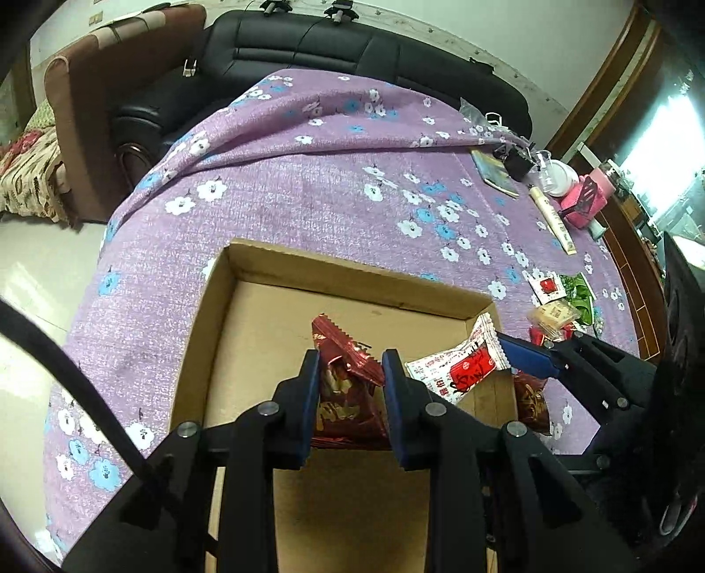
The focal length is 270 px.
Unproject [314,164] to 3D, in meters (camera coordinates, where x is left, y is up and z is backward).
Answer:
(0.036, 0.131, -0.257)

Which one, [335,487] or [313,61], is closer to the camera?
[335,487]

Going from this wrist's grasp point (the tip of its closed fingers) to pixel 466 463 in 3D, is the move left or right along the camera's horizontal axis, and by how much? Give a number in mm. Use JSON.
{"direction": "right", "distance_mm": 29}

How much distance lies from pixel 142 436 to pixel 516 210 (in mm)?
505

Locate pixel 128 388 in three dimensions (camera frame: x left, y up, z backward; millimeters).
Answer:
(136, -60, -117)

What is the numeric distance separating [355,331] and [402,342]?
0.04 metres

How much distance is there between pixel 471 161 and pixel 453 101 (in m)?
1.02

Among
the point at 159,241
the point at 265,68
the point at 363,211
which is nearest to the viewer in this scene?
the point at 159,241

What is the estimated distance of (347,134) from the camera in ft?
0.95

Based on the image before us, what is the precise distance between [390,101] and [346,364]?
0.46 meters

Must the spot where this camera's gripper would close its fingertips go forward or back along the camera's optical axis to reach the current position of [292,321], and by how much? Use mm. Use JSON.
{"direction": "forward", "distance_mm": 47}

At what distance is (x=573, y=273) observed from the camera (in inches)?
13.09

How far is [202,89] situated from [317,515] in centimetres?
139.3

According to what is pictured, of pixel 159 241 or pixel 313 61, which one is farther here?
pixel 313 61

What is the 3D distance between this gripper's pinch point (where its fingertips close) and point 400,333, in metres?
0.07

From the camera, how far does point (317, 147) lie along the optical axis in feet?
0.89

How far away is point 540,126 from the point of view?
46.16 inches

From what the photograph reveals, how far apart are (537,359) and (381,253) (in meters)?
0.15

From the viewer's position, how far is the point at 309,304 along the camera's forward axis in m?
0.19

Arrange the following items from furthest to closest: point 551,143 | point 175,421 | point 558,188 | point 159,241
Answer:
point 551,143
point 558,188
point 159,241
point 175,421

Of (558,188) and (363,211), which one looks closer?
(363,211)

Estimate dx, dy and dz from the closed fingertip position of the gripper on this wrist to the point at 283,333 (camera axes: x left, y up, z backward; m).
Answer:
(0.043, 0.007, -0.041)

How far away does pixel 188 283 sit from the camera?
0.539 feet

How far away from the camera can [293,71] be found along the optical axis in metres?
0.40

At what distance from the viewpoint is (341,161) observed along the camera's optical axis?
285 millimetres

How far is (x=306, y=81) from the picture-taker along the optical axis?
1.242ft

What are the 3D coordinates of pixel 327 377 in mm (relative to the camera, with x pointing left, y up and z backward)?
(10, -38, -114)
